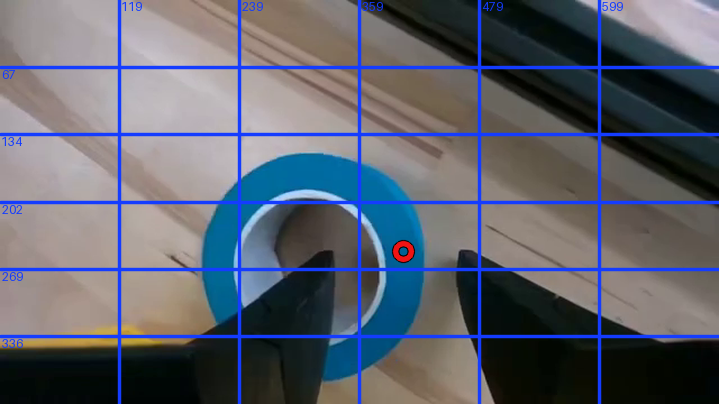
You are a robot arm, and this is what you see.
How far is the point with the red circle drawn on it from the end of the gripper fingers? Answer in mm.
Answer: 14 millimetres
